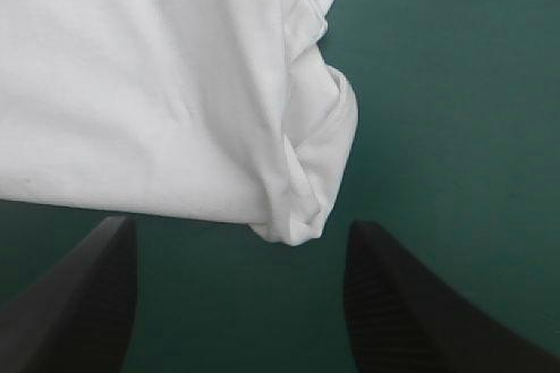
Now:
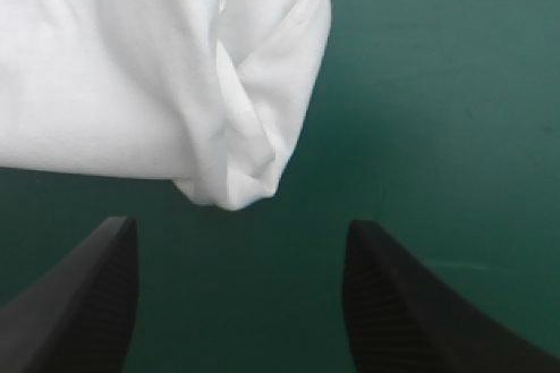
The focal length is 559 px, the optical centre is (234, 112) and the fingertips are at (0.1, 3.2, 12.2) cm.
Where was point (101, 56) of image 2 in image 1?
[207, 141]
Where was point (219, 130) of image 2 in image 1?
[285, 190]
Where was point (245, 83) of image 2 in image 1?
[300, 160]
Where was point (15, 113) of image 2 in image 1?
[149, 177]
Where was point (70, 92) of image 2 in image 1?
[187, 164]
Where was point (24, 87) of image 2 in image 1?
[156, 161]
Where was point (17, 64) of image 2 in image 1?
[152, 145]
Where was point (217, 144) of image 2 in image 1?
[283, 199]
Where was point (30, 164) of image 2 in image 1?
[157, 212]
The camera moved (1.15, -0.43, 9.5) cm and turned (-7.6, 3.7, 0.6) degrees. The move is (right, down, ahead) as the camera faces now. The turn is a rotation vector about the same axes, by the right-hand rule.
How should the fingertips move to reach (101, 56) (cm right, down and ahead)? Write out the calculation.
In image 1: (207, 141)
Lens distortion: small
With the camera's turn undone = (207, 141) rotated by (7.6, -3.7, -0.6) degrees = (170, 67)
Disparity in x = 170 - 101 = 69 px
Pixels from centre = 170 - 234 = -64 px
Depth = (focal length × move right - pixels from centre × move ahead) / disparity = (559 × 1.15 - (-64) × 9.5) / 69 = (642.85 - (-608)) / 69 = 1250.85 / 69 = 18.1 cm
Right of the camera = (x - centre x) × depth / focal length = (101 - 234) × 18.1 / 559 = -4.3 cm
Down from the camera = (y - centre y) × depth / focal length = (56 - 112) × 18.1 / 559 = -1.8 cm
From the fingertips = (right, down, depth) - fingertips = (-4.3, -1.8, 18.1) - (0.1, 3.2, 12.2) = (-4.4, -5.0, 5.9) cm
If I closed now, would that point be between the fingertips? no
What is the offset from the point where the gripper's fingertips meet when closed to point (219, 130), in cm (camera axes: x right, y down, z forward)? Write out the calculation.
In image 1: (285, 190)
Lens distortion: small
With the camera's turn undone = (285, 190) rotated by (7.6, -3.7, -0.6) degrees = (249, 115)
Disparity in x = 249 - 219 = 30 px
Pixels from centre = 249 - 234 = 15 px
Depth = (focal length × move right - pixels from centre × move ahead) / disparity = (559 × 1.15 - 15 × 9.5) / 30 = (642.85 - 142.5) / 30 = 500.35 / 30 = 16.7 cm
Right of the camera = (x - centre x) × depth / focal length = (219 - 234) × 16.7 / 559 = -0.4 cm
Down from the camera = (y - centre y) × depth / focal length = (130 - 112) × 16.7 / 559 = 0.5 cm
From the fingertips = (right, down, depth) - fingertips = (-0.4, 0.5, 16.7) - (0.1, 3.2, 12.2) = (-0.5, -2.7, 4.5) cm
If I closed now, would that point be between the fingertips? no
